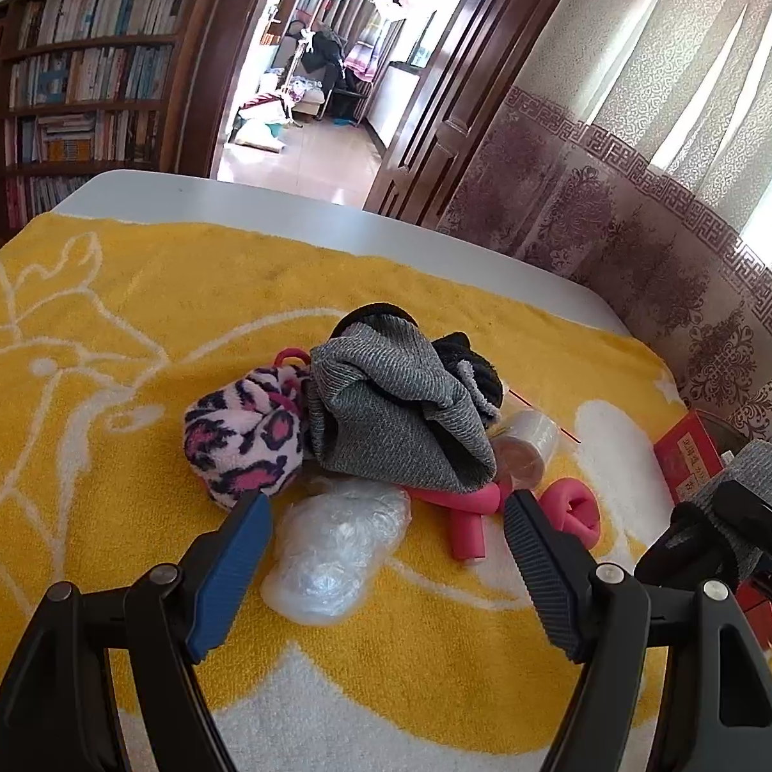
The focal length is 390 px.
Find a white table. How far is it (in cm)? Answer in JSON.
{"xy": [318, 222], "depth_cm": 38.4}
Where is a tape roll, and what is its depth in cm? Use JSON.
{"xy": [522, 446], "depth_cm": 20.3}
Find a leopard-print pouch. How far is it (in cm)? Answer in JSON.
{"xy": [247, 440], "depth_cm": 13.6}
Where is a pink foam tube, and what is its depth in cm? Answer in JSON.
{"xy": [474, 505], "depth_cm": 18.0}
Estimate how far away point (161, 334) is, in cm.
20.6
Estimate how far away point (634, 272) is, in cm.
52.0
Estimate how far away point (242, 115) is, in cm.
226.6
